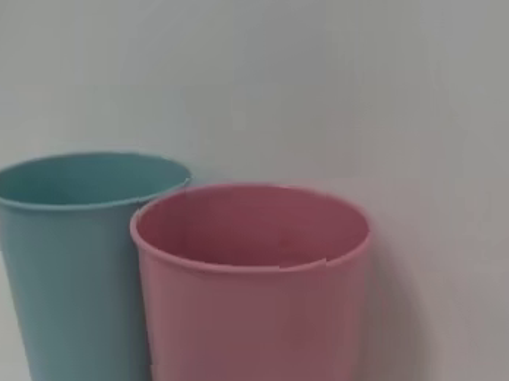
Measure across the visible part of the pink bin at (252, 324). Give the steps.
Physical span ~ 13.9 cm
Edge pixels: (152, 359), (354, 359)
Span in pixels = 354 - 152 = 202 px
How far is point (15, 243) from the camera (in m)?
0.423
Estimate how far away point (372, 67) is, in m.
0.406
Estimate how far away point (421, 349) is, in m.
0.467
